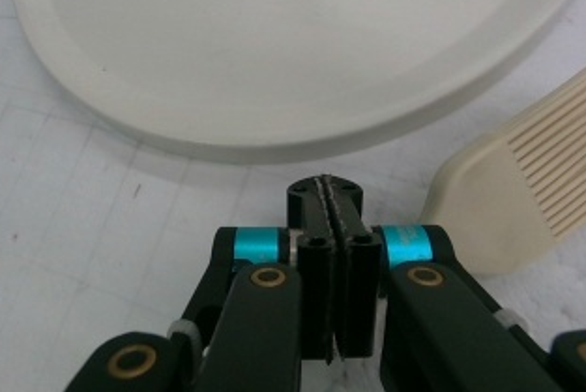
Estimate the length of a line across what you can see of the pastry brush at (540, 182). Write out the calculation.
True size: about 3.0 cm
Edges: (502, 124), (570, 227)
Apparent size = sqrt((570 - 502)^2 + (227 - 124)^2) = 123 px
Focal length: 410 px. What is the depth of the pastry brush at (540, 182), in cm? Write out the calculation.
Depth = focal length * true size / apparent size = 410 * 3.0 / 123 = 10.0 cm
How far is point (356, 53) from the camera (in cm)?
10.9
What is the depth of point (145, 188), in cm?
12.5
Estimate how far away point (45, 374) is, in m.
0.115
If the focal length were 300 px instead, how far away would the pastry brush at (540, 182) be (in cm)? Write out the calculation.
Depth = focal length * true size / apparent size = 300 * 3.0 / 123 = 7.3 cm
